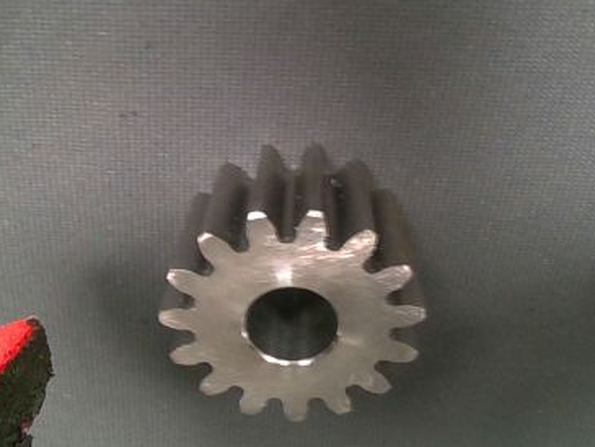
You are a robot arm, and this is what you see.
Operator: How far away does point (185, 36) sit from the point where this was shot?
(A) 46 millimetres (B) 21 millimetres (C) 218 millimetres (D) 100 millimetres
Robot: (D) 100 millimetres
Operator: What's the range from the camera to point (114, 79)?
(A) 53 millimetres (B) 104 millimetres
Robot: (B) 104 millimetres
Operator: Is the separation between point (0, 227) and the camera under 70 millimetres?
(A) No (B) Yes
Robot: (A) No
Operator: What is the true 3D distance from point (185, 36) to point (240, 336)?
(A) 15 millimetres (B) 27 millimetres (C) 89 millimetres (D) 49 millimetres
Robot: (D) 49 millimetres
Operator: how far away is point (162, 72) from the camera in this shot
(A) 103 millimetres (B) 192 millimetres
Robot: (A) 103 millimetres
